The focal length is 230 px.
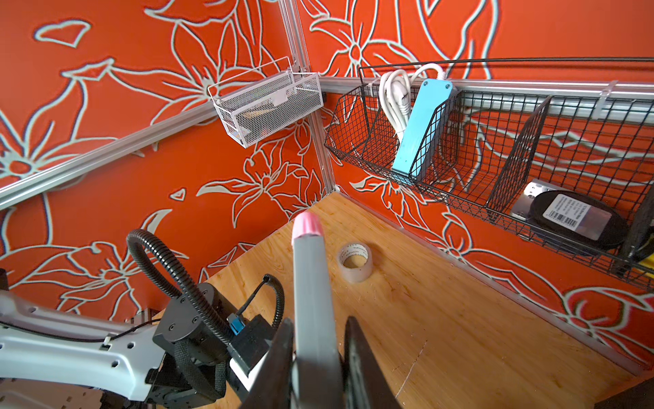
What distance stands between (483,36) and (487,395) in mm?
537

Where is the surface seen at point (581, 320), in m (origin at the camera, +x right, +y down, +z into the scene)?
(0.485, 0.209, 0.423)

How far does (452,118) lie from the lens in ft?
1.404

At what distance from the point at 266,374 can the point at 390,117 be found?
418 mm

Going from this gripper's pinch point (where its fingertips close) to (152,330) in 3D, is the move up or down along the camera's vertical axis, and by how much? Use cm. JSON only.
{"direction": "down", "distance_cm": 10.5}

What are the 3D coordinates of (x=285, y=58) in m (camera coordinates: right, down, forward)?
(-0.105, -0.396, 0.691)

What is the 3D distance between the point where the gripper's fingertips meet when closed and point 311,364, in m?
0.023

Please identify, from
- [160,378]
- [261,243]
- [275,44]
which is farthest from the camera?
[261,243]

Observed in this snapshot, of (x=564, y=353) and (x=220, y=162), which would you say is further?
(x=220, y=162)

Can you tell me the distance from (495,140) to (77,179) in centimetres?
86.7

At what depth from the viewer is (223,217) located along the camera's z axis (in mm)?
754

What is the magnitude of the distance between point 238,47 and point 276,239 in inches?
21.55

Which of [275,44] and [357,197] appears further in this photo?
[357,197]

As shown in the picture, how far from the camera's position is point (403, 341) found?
1.553 ft

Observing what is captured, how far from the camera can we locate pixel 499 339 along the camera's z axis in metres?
0.438

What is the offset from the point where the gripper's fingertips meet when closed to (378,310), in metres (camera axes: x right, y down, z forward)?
(0.137, 0.190, 0.438)

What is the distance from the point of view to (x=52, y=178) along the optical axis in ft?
1.586

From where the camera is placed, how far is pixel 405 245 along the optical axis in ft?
2.140

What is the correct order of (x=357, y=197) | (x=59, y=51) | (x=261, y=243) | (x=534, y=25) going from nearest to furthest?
(x=534, y=25) → (x=59, y=51) → (x=261, y=243) → (x=357, y=197)

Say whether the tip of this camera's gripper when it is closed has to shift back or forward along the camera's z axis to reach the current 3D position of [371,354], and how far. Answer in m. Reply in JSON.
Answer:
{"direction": "back", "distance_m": 0.021}

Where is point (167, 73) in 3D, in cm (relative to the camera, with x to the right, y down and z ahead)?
(-36.5, -28.1, 54.5)

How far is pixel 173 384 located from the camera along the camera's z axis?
0.258 m

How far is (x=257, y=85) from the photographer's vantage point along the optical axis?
0.651 m

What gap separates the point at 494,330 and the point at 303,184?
0.678 metres

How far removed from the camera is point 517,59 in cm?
29.9

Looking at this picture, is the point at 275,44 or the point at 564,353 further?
the point at 275,44

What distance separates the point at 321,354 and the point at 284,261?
0.665 metres
